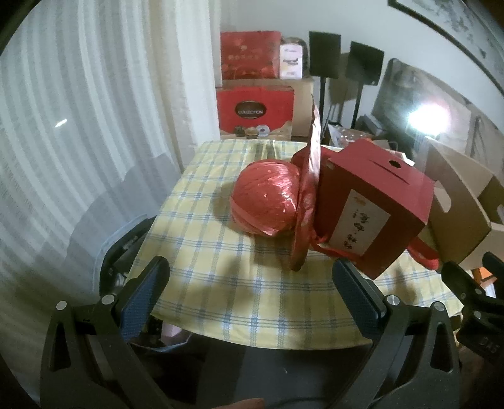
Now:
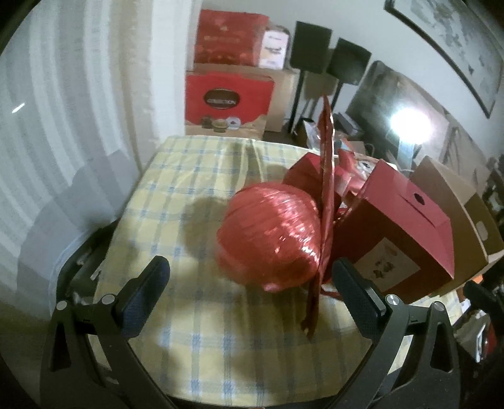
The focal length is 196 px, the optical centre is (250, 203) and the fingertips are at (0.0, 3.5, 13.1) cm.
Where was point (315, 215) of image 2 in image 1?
[295, 176]
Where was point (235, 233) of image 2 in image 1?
[239, 191]
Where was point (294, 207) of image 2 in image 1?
[278, 170]
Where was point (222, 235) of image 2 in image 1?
[234, 196]
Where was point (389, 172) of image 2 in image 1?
[365, 145]
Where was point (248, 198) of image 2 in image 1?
[250, 168]
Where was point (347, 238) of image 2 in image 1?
[330, 199]
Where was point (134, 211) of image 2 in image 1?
[176, 193]
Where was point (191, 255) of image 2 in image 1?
[217, 219]
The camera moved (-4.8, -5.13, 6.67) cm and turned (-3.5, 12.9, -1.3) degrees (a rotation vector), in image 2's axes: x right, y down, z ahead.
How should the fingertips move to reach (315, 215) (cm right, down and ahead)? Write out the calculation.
Match in image 1: (295, 176)
Lens distortion: small
Corrected for the turn = (295, 176) rotated by (3.5, -12.9, 1.3) degrees = (251, 165)
Disparity in x = 251 - 315 = -64 px
Pixels from centre = 251 - 250 = 1 px
Depth = (focal length × move right - pixels from centre × move ahead) / disparity = (196 × (-4.8) - 1 × 6.67) / (-64) = (-940.8 - 6.67) / (-64) = -947.47 / (-64) = 14.8 cm
Right of the camera ≈ 5.1 cm
Down from the camera ≈ 1.0 cm
From the fingertips = (right, down, depth) - fingertips = (5.1, 1.0, 14.8) - (0.0, 3.5, 13.1) = (5.1, -2.5, 1.7) cm
Between the fingers? no
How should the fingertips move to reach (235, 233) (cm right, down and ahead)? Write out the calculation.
Match in image 1: (239, 191)
Lens distortion: small
Corrected for the turn = (239, 191) rotated by (3.5, -12.9, 1.3) degrees = (194, 177)
Disparity in y = 177 - 233 = -56 px
Pixels from centre = 177 - 203 = -26 px
Depth = (focal length × move down - pixels from centre × move ahead) / disparity = (196 × (-5.13) - (-26) × 6.67) / (-56) = (-1005.48 - (-173.42)) / (-56) = -832.06 / (-56) = 14.9 cm
Right of the camera = (x - centre x) × depth / focal length = (235 - 250) × 14.9 / 196 = -1.1 cm
Down from the camera = (y - centre y) × depth / focal length = (233 - 203) × 14.9 / 196 = 2.3 cm
From the fingertips = (right, down, depth) - fingertips = (-1.1, 2.3, 14.9) - (0.0, 3.5, 13.1) = (-1.1, -1.2, 1.8) cm
Between the fingers? no
